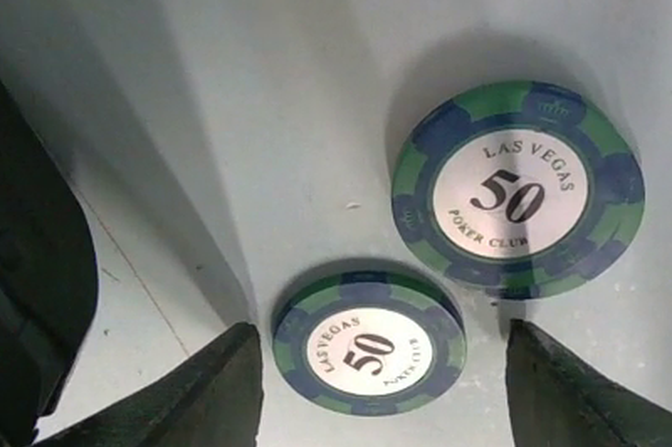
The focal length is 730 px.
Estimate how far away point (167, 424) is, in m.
0.090
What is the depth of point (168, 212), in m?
0.131
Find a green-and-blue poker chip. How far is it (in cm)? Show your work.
Location: (367, 340)
Edges: (273, 343), (466, 343)
Size in pixels = 466 − 273 = 193 px
Real size ≈ 4.0 cm
Depth = focal length × real size / size in pixels = 730 × 4.0 / 193 = 15.1 cm
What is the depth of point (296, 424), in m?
0.168
